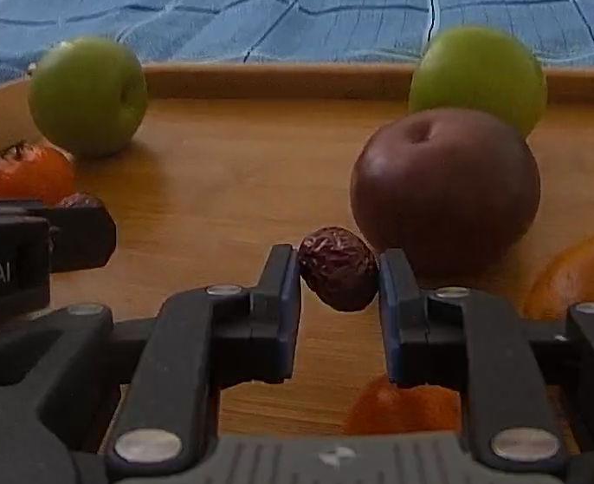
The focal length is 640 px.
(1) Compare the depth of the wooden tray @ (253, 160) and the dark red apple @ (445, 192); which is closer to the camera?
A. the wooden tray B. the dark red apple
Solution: B
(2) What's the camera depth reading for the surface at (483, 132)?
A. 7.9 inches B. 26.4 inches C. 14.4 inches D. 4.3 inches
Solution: A
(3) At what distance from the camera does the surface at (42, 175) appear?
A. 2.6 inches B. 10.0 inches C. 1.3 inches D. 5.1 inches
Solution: B
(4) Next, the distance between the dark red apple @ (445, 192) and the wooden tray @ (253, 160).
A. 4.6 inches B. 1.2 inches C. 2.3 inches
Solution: A
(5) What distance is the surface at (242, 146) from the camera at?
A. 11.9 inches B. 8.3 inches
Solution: A
